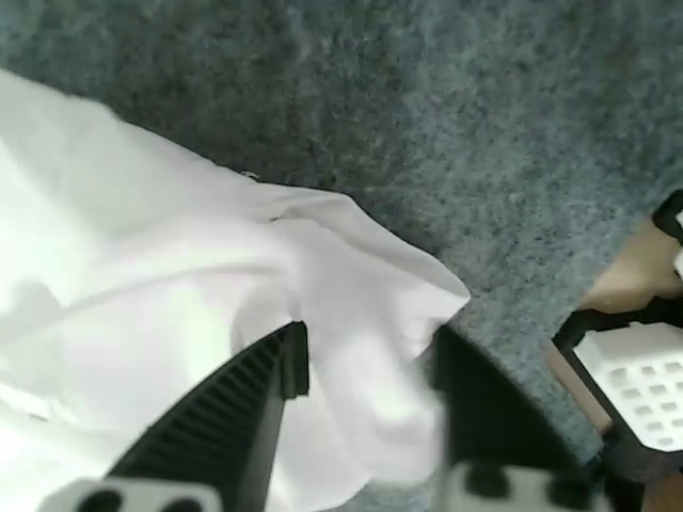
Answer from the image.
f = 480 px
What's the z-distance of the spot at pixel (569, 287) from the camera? roughly 6.4 in
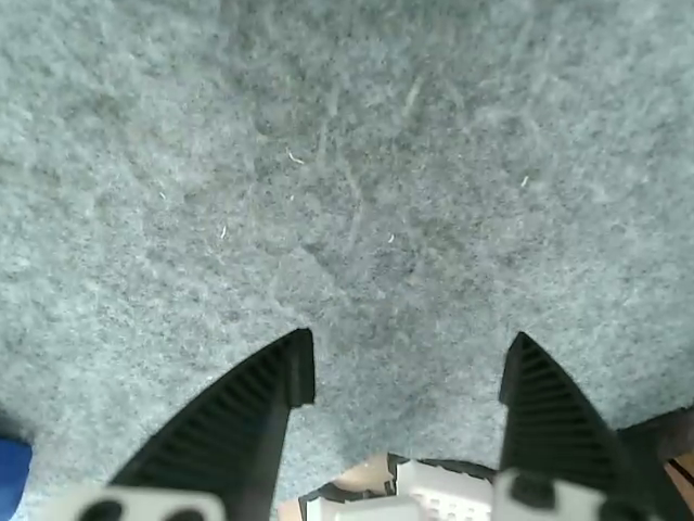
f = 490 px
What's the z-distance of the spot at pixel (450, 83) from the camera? roughly 5.6 in
